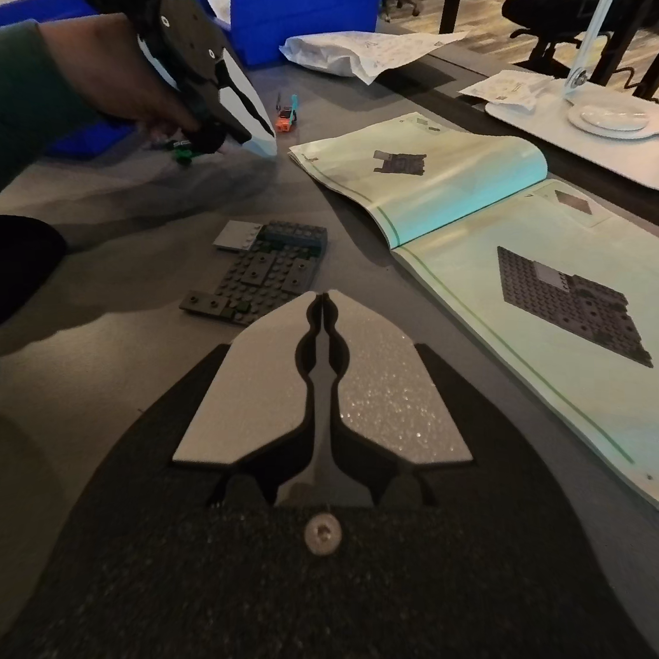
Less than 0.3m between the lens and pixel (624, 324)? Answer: Yes
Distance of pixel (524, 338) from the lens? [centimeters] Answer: 19.5
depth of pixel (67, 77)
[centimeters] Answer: 20.6
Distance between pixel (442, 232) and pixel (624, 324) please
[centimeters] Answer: 12.9
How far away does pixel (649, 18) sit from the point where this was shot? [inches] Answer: 52.8
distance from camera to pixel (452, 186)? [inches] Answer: 10.1
